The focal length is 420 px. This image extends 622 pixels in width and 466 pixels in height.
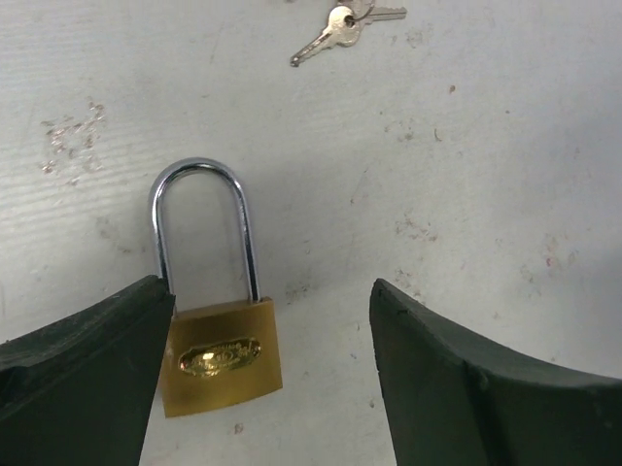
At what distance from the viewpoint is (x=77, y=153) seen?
0.576 feet

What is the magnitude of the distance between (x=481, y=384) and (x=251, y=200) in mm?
157

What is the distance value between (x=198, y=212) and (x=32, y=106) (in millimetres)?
82

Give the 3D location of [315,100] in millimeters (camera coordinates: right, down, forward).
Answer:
(2, -68, 217)

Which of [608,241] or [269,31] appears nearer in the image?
[269,31]

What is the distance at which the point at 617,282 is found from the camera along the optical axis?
31.1 cm

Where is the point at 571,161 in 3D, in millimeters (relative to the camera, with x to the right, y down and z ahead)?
(171, -47, 287)

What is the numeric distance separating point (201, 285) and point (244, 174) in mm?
58

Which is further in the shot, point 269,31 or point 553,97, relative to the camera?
point 553,97

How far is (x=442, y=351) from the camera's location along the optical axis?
84 millimetres

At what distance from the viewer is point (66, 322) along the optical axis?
0.095 m

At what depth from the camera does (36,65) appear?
168mm

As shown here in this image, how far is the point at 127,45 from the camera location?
18.1cm

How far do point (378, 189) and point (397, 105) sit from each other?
0.157 ft

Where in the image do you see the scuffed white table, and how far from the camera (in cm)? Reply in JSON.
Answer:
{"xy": [502, 146], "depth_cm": 26.5}

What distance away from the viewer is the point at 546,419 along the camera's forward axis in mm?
50

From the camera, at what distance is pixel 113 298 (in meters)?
0.114

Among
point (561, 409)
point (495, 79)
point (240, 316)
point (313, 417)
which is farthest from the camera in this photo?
point (495, 79)

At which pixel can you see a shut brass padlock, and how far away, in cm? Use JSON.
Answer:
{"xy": [219, 354], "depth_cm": 18.7}
